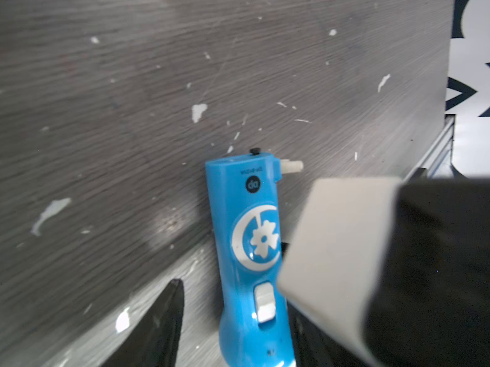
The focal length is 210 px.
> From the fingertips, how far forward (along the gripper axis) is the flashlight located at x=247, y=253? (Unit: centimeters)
0.7 cm.
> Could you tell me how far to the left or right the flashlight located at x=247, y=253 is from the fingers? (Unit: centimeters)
Right: 0.7 cm.
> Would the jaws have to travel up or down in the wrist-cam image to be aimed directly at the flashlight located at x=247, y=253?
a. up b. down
a. up
